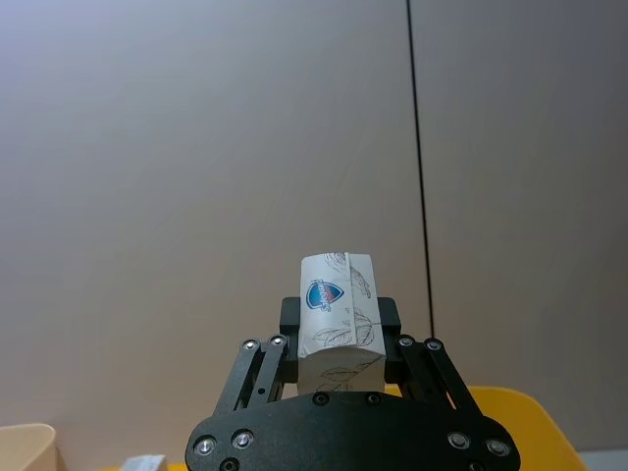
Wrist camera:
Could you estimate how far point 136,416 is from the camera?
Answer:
Approx. 464 millimeters
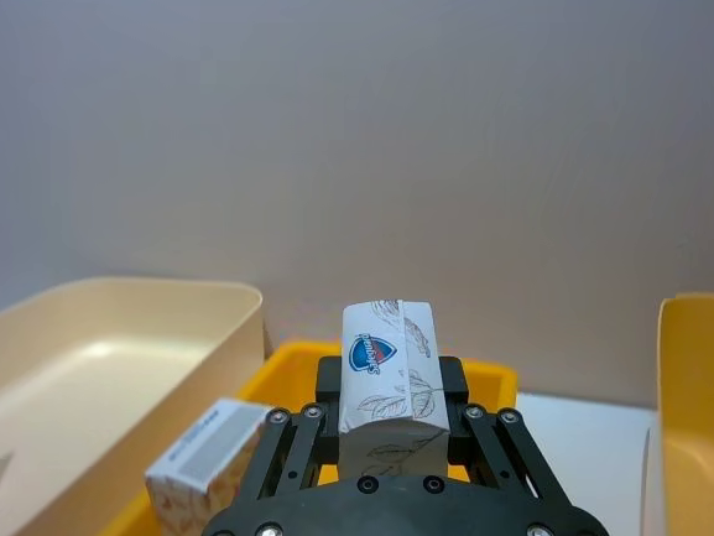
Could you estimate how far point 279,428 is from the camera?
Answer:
Approx. 144 millimeters
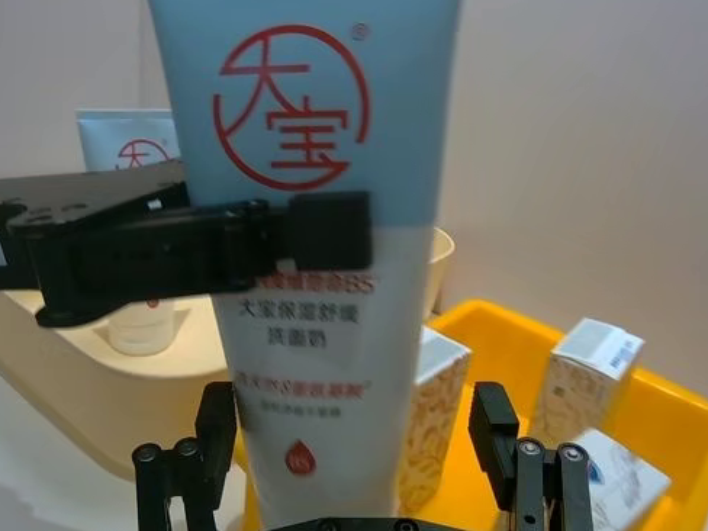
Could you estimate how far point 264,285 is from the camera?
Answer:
Approx. 131 millimeters
